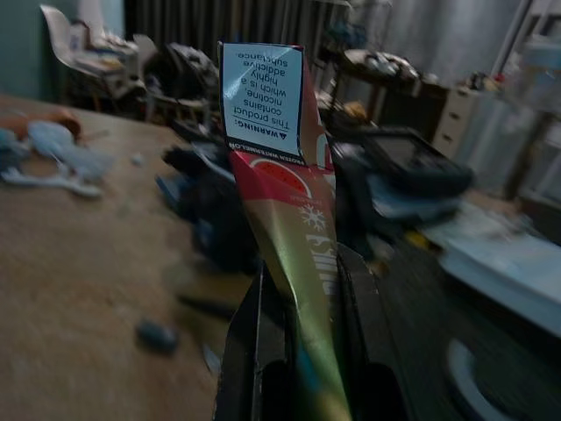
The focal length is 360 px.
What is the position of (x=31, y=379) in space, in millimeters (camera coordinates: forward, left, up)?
(184, 129, -90)

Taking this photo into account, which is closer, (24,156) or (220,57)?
(220,57)

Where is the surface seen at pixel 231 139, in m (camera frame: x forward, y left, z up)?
(0.096, 0.013, 0.018)

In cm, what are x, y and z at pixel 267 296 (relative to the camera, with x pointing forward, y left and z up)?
(7.5, 0.3, -1.9)

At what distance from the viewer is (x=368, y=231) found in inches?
11.47

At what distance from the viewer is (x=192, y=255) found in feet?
1.015

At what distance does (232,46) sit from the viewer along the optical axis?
0.102 m

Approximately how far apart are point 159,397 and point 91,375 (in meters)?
0.040

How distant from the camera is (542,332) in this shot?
251 millimetres

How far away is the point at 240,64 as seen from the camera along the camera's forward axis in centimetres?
10.0

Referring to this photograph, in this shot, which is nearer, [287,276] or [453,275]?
[287,276]

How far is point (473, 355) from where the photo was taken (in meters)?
0.228

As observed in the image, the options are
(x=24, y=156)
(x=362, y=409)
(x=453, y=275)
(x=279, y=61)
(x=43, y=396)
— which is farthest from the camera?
(x=24, y=156)

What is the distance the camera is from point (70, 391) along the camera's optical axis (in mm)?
182

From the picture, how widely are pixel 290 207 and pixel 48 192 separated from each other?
1.189 feet

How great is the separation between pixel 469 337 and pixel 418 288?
0.159 feet

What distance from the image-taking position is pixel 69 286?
251 millimetres

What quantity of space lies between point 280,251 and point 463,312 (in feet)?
0.790

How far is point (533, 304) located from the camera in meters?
0.245

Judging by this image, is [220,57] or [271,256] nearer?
[271,256]

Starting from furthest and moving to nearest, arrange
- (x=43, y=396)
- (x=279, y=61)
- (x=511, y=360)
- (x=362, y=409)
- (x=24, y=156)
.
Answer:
(x=24, y=156) > (x=511, y=360) > (x=43, y=396) > (x=279, y=61) > (x=362, y=409)

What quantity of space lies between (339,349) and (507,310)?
26.0 centimetres
